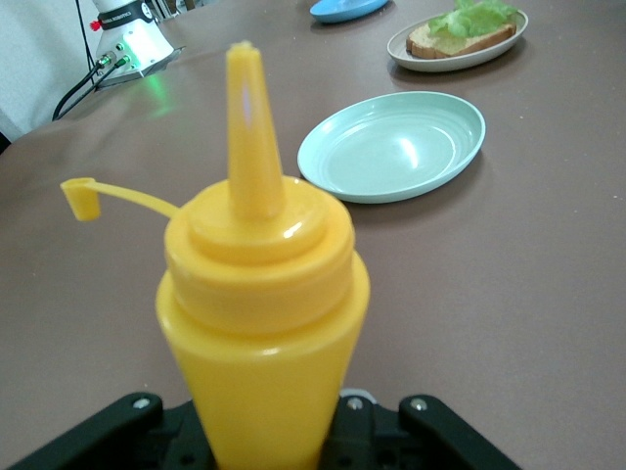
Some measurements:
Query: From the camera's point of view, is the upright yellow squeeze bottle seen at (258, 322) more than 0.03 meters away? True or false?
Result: True
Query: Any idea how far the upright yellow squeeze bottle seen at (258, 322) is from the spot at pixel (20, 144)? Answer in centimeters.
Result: 103.5 centimeters
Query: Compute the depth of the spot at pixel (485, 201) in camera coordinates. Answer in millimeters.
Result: 336 millimeters
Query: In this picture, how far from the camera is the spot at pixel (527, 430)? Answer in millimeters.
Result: 206 millimeters
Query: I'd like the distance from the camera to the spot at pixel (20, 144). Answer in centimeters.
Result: 84.2 centimeters
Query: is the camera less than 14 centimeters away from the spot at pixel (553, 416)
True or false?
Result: False
